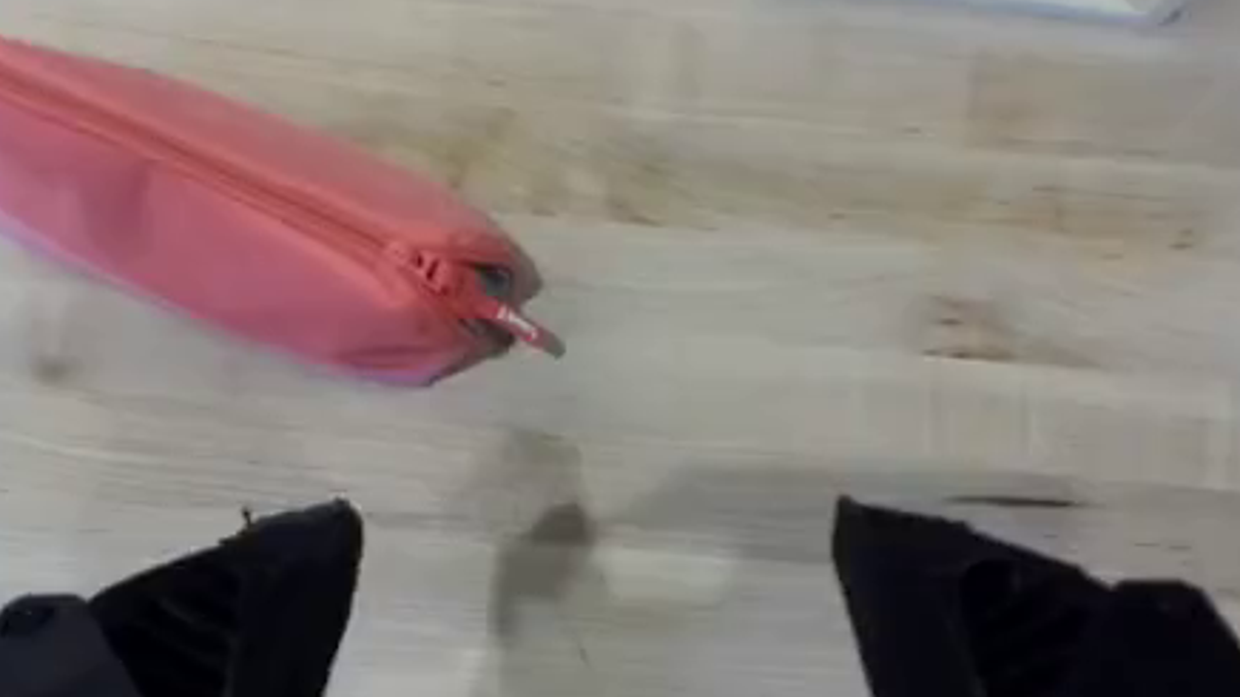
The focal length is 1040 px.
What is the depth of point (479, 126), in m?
0.445
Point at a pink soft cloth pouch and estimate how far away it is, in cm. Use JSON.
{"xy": [152, 180], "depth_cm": 35.4}
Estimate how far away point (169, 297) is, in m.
0.403
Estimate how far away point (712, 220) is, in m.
0.441
